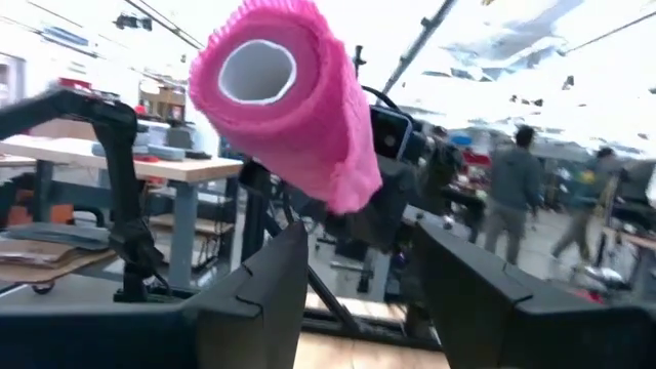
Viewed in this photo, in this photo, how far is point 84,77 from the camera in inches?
182.45

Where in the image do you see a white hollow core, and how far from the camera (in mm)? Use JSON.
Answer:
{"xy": [252, 70], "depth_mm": 91}

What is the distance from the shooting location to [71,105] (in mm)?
527

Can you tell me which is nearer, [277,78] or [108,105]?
[277,78]

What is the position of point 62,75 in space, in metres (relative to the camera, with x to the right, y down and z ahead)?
(-3.621, -1.464, 4.503)

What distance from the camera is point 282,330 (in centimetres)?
8.2

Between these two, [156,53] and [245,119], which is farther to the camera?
[156,53]

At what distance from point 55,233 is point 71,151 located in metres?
0.857

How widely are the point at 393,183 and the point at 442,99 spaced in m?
5.445

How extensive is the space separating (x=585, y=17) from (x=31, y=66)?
21.999ft

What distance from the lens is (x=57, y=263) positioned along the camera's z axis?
1.556m

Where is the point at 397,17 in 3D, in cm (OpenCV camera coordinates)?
(81.4, -189.8, 382.0)

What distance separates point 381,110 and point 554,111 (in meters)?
5.619

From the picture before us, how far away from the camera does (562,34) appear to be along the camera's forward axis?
13.137 feet

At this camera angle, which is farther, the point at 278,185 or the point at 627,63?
the point at 627,63

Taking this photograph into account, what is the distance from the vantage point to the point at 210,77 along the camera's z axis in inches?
3.57

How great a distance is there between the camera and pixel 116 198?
639 mm

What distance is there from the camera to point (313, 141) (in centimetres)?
8.6
